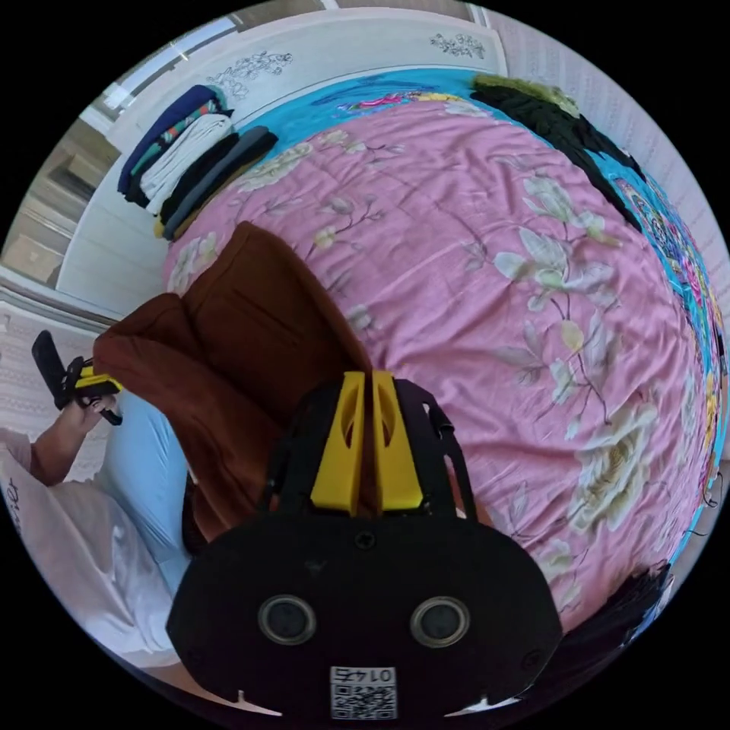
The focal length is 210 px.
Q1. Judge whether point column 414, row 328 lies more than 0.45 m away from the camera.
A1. No.

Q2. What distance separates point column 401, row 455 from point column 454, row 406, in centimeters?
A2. About 16.1 cm.

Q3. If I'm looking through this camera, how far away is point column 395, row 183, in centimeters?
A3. About 25.5 cm.

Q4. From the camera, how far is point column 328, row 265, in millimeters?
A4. About 261 mm.

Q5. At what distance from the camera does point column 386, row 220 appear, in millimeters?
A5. About 251 mm.

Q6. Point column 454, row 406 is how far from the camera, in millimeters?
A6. About 213 mm.

